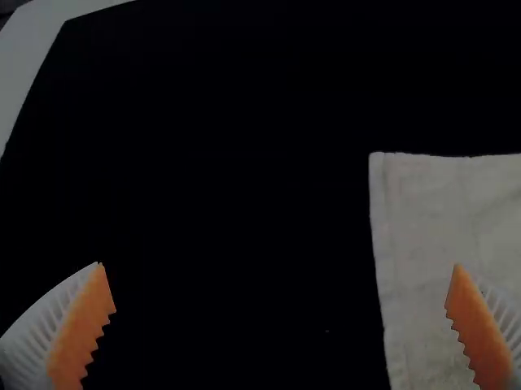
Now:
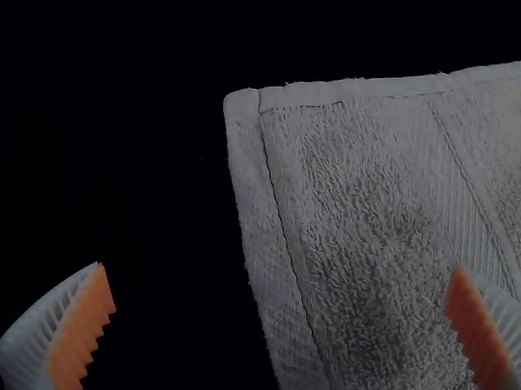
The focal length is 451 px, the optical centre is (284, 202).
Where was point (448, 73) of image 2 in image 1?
[471, 157]
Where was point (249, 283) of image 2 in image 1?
[369, 223]
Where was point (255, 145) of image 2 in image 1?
[379, 175]
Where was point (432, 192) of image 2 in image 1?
[449, 204]
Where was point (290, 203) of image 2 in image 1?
[389, 198]
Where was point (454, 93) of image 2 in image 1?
[471, 167]
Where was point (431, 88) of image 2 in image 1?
[460, 163]
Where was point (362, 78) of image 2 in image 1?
[428, 155]
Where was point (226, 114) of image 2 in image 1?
[368, 161]
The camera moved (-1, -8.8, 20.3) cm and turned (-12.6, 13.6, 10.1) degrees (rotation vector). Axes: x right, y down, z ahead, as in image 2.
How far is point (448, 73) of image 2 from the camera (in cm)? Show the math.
Match in image 1: (471, 157)
Lens distortion: too large to triangulate
Depth ≈ 17.8 cm
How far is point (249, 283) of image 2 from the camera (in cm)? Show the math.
Match in image 1: (369, 223)
Lens distortion: small
Without the rotation = (369, 223) rotated by (12.6, -13.6, -10.1) degrees = (255, 118)
Shift in y = 118 − 283 = -165 px
Pixels from centre = 118 − 202 = -84 px
Depth = (focal length × move down − pixels from centre × move ahead) ÷ shift = (451 × (-8.8) − (-84) × 20.3) ÷ (-165) = (-3968.8 − (-1705.2)) ÷ (-165) = -2263.6 ÷ (-165) = 13.7 cm
